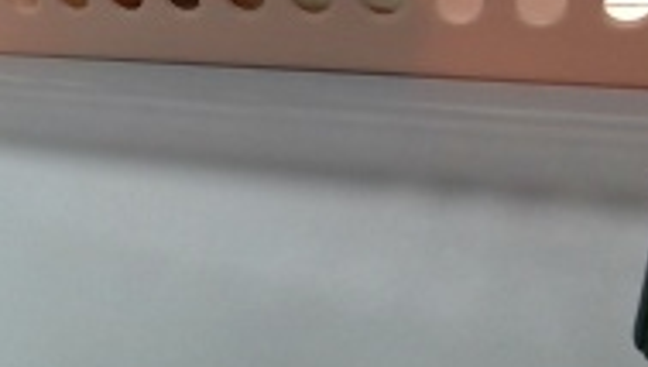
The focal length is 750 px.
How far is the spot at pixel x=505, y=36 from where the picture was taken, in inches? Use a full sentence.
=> Relative to the camera, the spot at pixel x=505, y=36 sits at a depth of 6.1 inches.
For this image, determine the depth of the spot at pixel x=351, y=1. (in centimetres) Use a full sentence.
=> From the viewpoint of this photo, the spot at pixel x=351, y=1 is 15.6 centimetres away.
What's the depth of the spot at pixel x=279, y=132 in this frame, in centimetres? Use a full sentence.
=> The spot at pixel x=279, y=132 sits 16.8 centimetres from the camera.
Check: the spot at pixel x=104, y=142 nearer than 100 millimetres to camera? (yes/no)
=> no
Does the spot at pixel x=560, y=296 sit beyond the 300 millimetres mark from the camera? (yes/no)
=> no
